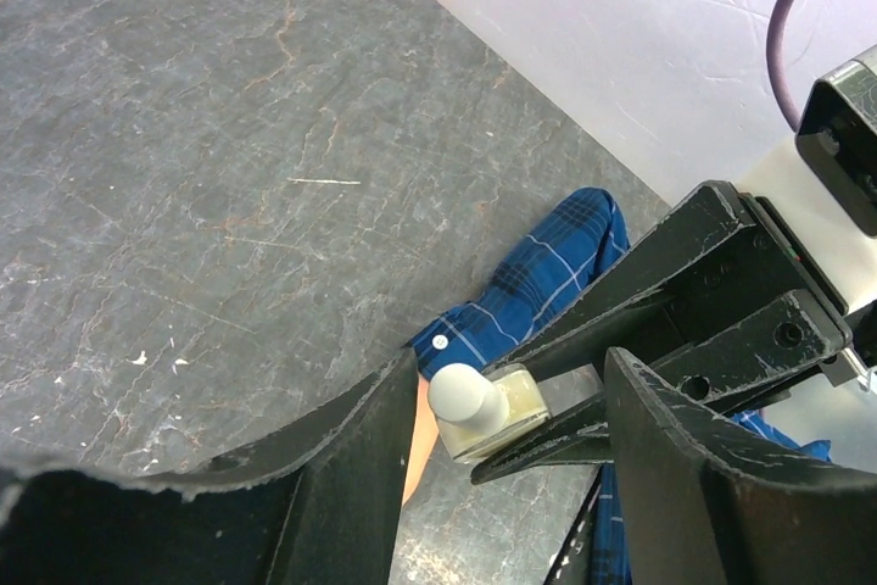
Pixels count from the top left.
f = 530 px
**Question:** Report the depth value at the white cylindrical cap at column 469, row 402. Roughly is fine.
**Answer:** 14 centimeters.

